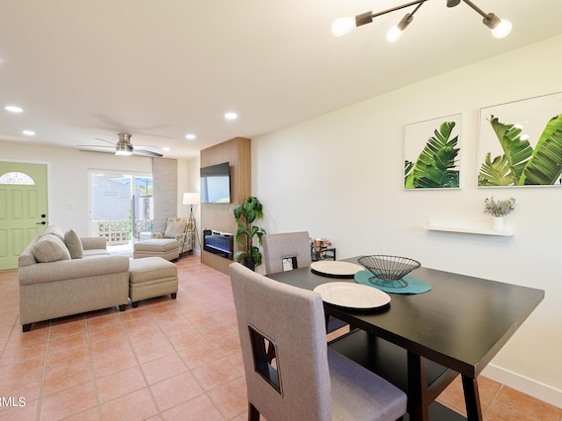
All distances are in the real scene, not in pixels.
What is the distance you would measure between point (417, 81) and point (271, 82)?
134 centimetres

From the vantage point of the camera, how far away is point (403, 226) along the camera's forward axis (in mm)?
2610

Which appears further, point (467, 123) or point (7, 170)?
point (7, 170)

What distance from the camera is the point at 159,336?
8.49 feet

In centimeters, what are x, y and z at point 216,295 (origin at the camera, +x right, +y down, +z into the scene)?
(-93, 122, 372)

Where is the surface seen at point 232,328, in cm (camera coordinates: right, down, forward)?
(-53, 126, 279)

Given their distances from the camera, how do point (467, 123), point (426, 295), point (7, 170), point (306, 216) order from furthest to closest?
point (7, 170) → point (306, 216) → point (467, 123) → point (426, 295)

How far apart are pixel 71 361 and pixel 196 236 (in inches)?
175

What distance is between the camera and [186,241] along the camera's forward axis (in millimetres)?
6285

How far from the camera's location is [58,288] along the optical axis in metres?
2.71

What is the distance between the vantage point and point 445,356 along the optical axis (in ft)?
2.80

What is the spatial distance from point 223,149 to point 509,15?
4073mm

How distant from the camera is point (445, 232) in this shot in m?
2.35

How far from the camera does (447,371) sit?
4.39ft

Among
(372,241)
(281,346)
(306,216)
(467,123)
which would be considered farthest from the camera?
(306,216)

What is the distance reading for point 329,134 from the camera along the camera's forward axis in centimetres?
330

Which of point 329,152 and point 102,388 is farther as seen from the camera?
point 329,152

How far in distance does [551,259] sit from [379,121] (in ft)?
5.80

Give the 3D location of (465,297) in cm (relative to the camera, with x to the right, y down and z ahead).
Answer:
(92, 44, 135)

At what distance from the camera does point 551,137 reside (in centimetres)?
185

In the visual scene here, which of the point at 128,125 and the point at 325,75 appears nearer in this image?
the point at 325,75

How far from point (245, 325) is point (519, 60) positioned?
2597 mm

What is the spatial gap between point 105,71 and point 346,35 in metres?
1.97
